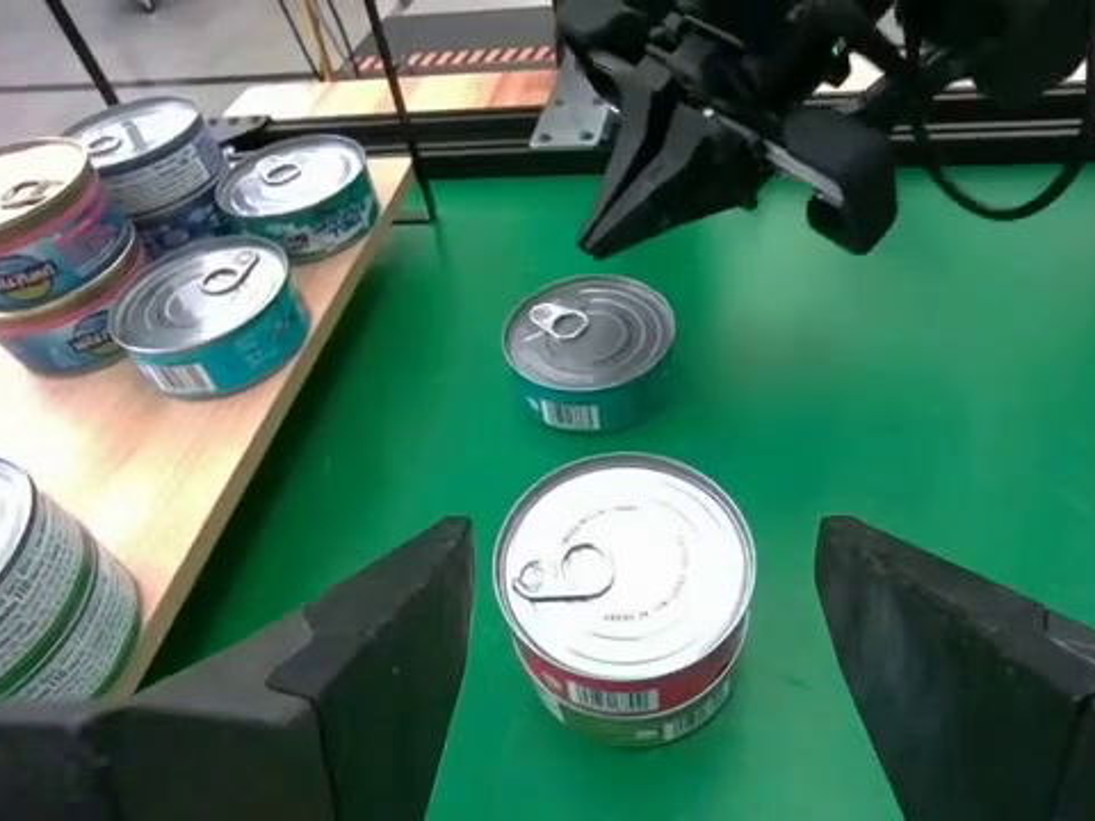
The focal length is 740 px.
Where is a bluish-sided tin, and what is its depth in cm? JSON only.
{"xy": [591, 352], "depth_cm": 35.7}
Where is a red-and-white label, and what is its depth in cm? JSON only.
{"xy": [612, 694], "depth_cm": 22.3}
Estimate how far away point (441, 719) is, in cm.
9.0
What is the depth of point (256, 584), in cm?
32.8
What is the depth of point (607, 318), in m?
0.372
